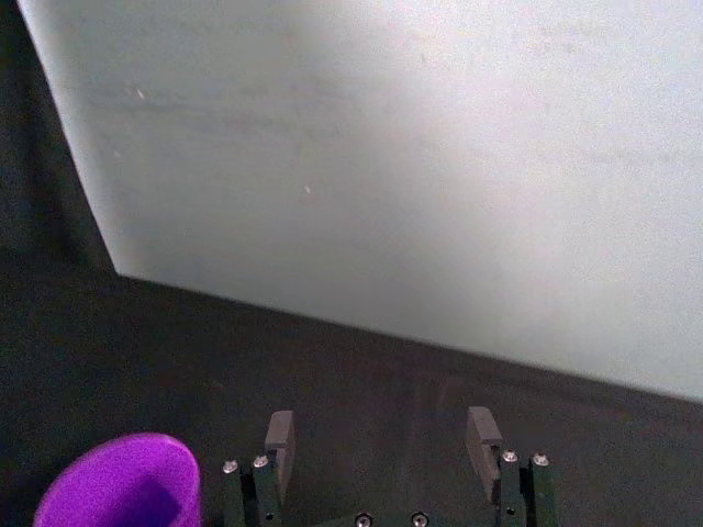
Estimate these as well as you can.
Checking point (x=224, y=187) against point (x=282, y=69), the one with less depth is point (x=282, y=69).
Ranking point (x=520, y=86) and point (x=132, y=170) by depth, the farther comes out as point (x=132, y=170).
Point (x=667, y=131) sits 53 centimeters from the camera.
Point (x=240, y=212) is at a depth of 79 centimeters.
